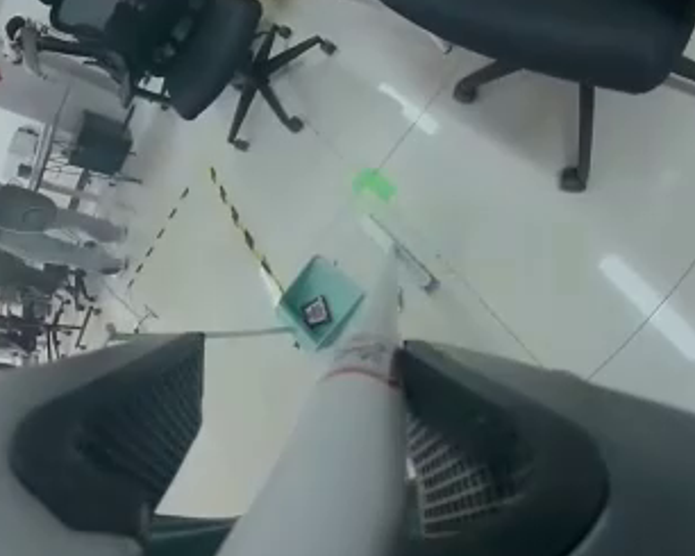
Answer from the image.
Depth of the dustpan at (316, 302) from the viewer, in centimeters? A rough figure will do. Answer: Roughly 120 cm.
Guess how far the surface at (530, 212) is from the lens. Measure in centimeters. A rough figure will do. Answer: Roughly 83 cm.
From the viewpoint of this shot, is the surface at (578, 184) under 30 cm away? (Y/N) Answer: N.
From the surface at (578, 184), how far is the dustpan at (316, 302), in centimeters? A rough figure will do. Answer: Roughly 85 cm.
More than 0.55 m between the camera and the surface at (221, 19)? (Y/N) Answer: Y.
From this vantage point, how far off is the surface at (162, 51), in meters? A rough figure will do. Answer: Roughly 1.15 m.
